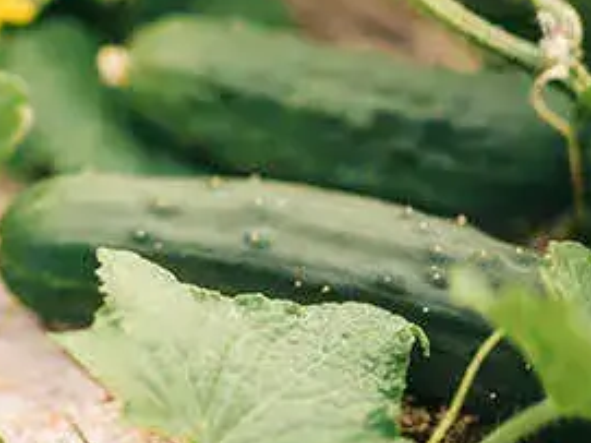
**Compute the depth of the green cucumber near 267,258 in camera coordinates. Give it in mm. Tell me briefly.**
I'd estimate 543 mm.

